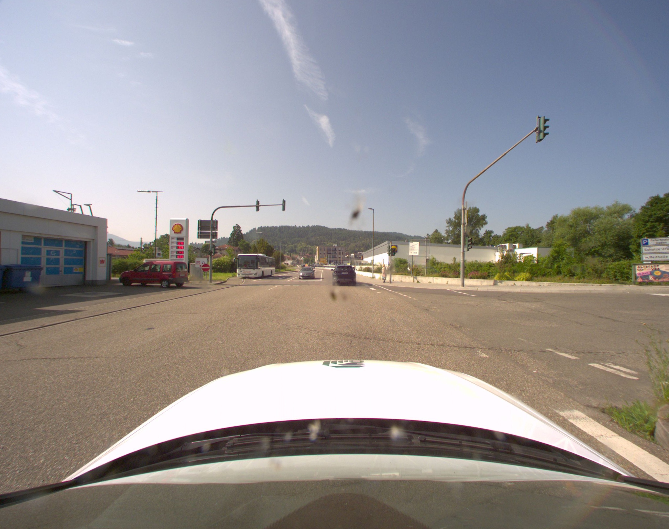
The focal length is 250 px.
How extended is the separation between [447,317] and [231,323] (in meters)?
6.16

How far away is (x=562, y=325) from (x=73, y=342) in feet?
36.1

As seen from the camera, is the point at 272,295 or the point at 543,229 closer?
the point at 272,295

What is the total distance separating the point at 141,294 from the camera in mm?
13707

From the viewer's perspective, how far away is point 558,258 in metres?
25.7

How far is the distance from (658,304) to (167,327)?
1478 cm

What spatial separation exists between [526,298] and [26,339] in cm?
1547

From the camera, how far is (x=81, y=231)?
1594 cm

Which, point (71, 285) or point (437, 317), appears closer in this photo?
point (437, 317)

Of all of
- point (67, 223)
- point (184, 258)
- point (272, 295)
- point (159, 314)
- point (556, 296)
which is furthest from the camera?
point (184, 258)

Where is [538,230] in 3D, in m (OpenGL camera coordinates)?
(61.75, 10.02, -75.25)

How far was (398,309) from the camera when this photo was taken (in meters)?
8.96

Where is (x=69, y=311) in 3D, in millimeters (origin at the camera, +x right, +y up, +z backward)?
(-9023, -1594, -8861)

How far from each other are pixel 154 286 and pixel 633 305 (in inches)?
953

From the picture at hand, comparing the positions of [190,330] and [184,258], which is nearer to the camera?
[190,330]

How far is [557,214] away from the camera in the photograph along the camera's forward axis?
6812 centimetres

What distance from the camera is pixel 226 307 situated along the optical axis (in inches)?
376

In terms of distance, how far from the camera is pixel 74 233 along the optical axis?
51.0 feet

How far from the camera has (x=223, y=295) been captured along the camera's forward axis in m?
13.9

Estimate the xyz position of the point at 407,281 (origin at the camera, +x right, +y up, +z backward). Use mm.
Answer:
(6448, -1476, -22124)

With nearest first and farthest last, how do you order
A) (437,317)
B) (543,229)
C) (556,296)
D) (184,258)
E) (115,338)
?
(115,338), (437,317), (556,296), (184,258), (543,229)

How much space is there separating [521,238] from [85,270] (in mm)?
92886

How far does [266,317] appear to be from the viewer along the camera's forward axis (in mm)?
7682
